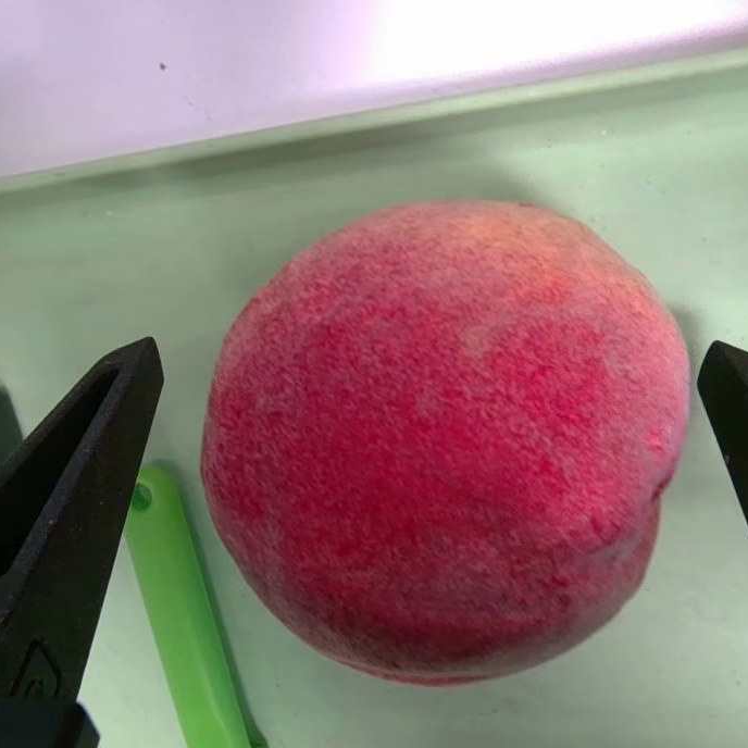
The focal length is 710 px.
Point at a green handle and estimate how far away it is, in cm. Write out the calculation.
Location: (179, 607)
Endpoints: (154, 633), (214, 612)
Apparent size = sqrt((214 - 154)^2 + (633 - 612)^2) = 64 px
Physical size ≈ 1.4 cm
Distance = focal length * physical size / apparent size = 710 * 1.4 / 64 = 15.5 cm
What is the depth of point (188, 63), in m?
0.14
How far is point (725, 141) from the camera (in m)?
0.13
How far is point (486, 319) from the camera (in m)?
0.07
